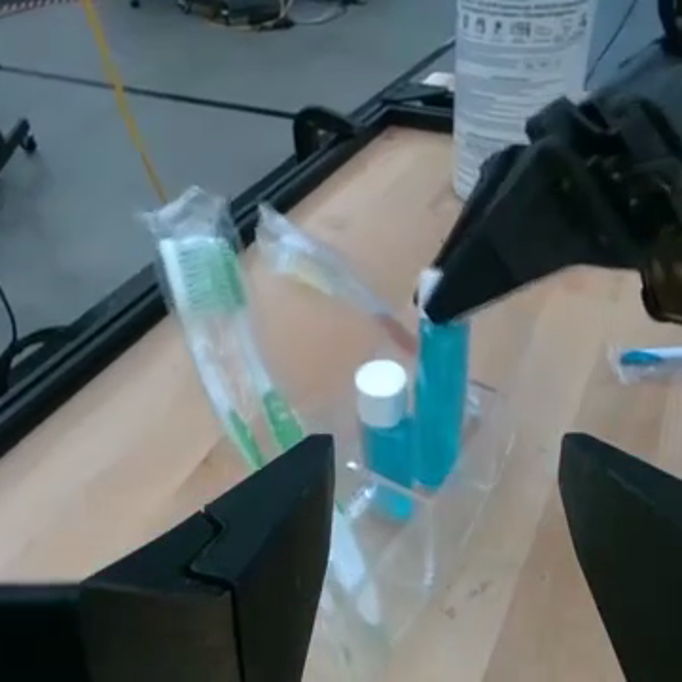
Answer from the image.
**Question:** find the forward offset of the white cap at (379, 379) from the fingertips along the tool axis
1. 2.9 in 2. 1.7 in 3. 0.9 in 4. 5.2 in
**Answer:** 4

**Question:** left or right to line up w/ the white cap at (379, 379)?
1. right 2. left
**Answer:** 2

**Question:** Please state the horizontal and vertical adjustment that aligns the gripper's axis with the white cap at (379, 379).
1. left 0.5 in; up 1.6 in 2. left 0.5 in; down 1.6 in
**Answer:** 2

